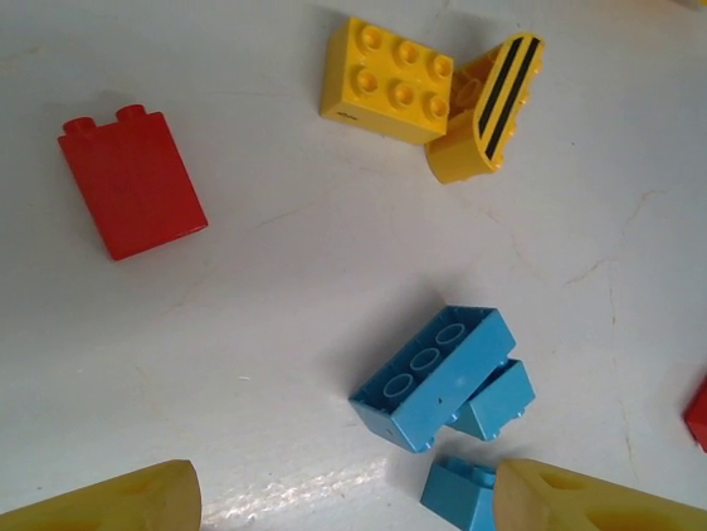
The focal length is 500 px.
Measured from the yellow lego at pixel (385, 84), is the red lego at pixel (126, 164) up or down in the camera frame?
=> down
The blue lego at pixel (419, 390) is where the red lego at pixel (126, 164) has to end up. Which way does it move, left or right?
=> right
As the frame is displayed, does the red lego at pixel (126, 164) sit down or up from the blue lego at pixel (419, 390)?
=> up
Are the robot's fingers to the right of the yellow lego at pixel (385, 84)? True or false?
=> false
